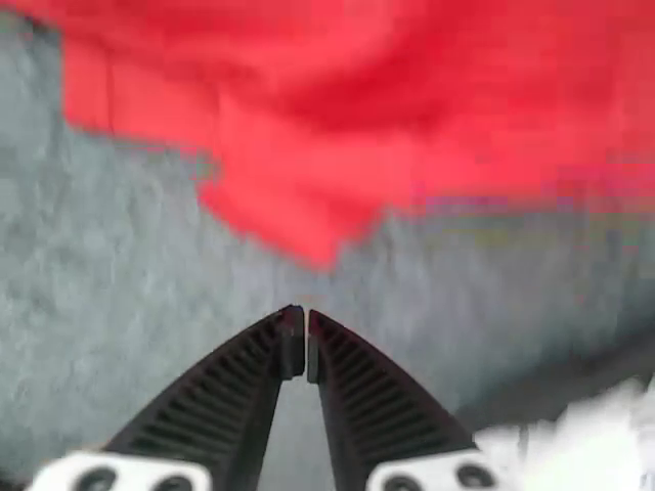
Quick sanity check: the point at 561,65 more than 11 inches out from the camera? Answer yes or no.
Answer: no
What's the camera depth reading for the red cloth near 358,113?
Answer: Approximately 7.2 inches.
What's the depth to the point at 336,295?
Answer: Its depth is about 8.6 inches.
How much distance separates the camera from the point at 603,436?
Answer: It's roughly 7.5 inches from the lens.
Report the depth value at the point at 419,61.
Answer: About 6.8 inches.
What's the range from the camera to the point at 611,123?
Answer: Approximately 7.6 inches.
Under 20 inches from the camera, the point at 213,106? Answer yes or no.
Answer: yes
